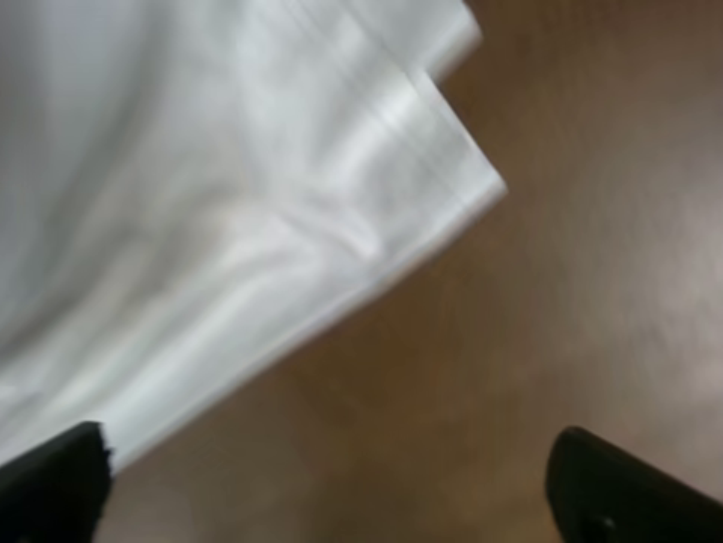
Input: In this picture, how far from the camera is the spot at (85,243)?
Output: It's 25.4 centimetres away.
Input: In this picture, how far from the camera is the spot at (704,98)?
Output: It's 21.7 centimetres away.
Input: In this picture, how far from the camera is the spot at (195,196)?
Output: It's 24.3 centimetres away.
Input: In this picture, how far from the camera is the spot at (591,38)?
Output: It's 21.3 centimetres away.
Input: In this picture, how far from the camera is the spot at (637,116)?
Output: It's 22.0 centimetres away.
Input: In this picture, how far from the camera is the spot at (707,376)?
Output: It's 24.7 centimetres away.
